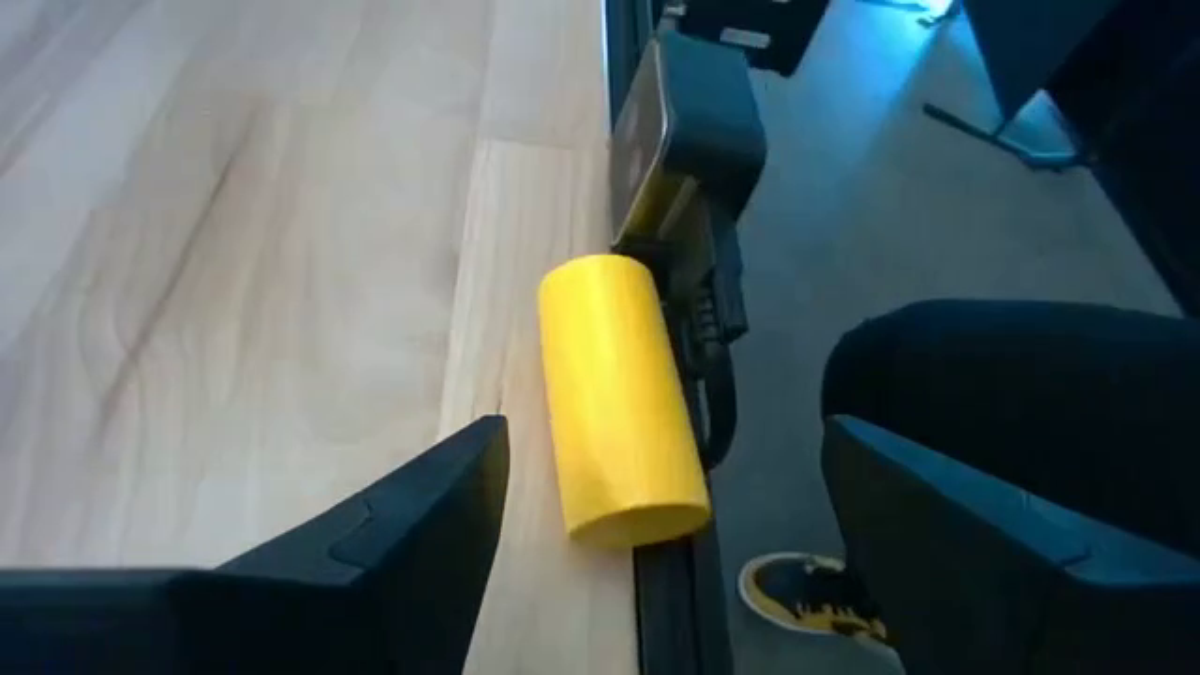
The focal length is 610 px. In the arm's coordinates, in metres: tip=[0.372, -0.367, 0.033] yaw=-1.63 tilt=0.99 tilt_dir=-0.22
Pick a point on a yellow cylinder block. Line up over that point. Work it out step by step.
Yellow cylinder block: pixel (619, 402)
Where the gripper would land: (648, 466)
Gap right in the image ≈ -0.006 m
Gap up in the image ≈ 0.014 m
Image right, in the arm's axes = (cos(yaw), sin(yaw)) = (cos(-1.63), sin(-1.63)) = (-0.059, -0.998)
Image up, in the arm's axes = (-sin(yaw), cos(yaw)) = (0.998, -0.059)
Move = gap right * image right + gap up * image up = -0.006 * (-0.059, -0.998) + 0.014 * (0.998, -0.059) = (0.014, 0.005) m
New position = tip + move = (0.372, -0.367) + (0.014, 0.005) = (0.386, -0.362) m
Distance to move = sqrt(0.014^2 + 0.005^2) = 0.015 m
Already lined up (within 0.02 m)? 0.015 < 0.02, so yes
